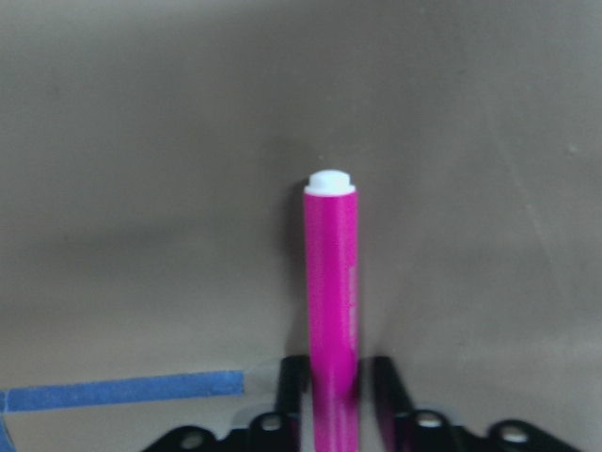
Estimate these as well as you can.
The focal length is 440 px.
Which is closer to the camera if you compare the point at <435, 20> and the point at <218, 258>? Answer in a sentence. That would be the point at <435, 20>.
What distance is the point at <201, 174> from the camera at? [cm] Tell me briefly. Roughly 15.1 cm from the viewpoint.
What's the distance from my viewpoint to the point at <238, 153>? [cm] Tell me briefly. Maybe 14.9 cm.
